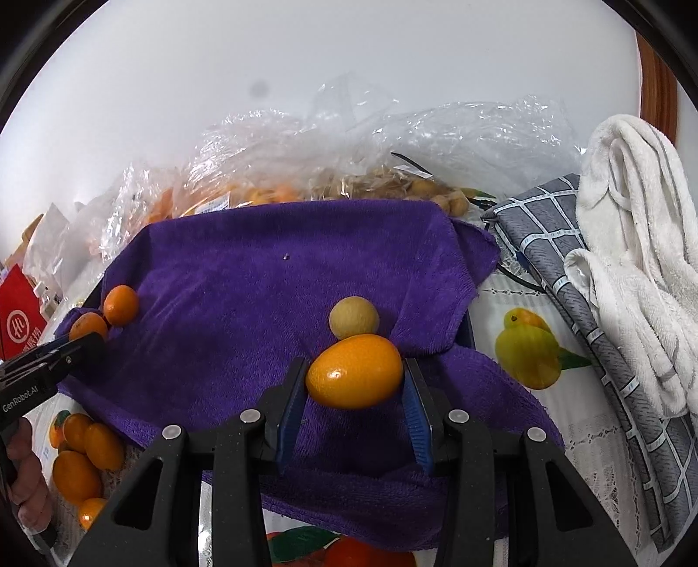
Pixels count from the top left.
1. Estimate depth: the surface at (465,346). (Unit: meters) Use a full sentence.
The estimated depth of the surface at (465,346) from the camera is 0.119 meters.
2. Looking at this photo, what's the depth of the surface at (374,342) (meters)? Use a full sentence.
Along the camera's viewing axis, the surface at (374,342) is 0.112 meters out.
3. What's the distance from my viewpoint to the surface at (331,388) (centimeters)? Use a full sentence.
The camera sees the surface at (331,388) at a depth of 10.0 centimeters.
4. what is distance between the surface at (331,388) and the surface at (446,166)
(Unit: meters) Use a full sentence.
The actual distance between the surface at (331,388) and the surface at (446,166) is close to 0.234 meters.
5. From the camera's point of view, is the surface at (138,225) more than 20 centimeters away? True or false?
True.
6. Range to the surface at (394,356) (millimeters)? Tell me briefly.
The surface at (394,356) sits 108 millimeters from the camera.
